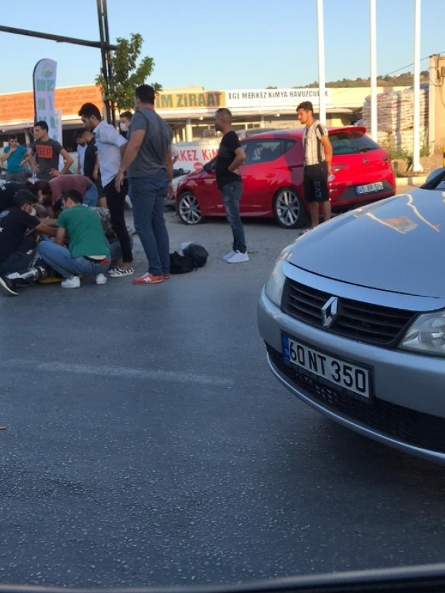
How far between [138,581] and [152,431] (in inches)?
51.7

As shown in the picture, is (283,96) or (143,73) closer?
(143,73)

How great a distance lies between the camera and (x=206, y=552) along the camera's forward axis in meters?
2.50

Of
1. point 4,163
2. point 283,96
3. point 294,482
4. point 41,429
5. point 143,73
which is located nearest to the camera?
point 294,482

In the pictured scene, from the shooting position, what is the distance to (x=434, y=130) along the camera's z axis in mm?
22650

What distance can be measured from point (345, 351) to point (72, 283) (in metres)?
5.29

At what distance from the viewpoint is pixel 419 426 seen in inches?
99.8

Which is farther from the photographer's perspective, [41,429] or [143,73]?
[143,73]

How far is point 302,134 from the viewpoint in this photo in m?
11.3

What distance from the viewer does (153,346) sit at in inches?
205

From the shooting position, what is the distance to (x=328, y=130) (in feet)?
36.3

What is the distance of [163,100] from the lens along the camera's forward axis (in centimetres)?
4535

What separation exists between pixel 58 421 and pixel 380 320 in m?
2.00

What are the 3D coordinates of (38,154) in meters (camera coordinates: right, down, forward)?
(-2.66, -2.05, 10.51)

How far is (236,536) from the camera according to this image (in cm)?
261

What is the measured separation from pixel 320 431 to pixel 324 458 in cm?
31

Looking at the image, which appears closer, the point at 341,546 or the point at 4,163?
the point at 341,546

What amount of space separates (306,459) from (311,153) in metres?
6.21

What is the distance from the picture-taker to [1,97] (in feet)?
150

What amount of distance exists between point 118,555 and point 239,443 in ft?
3.40

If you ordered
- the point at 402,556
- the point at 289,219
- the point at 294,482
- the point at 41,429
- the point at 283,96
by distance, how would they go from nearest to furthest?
the point at 402,556 < the point at 294,482 < the point at 41,429 < the point at 289,219 < the point at 283,96

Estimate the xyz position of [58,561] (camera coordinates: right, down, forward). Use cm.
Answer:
(-57, 93, 250)

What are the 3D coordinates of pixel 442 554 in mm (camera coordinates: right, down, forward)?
(728, 853, 2417)
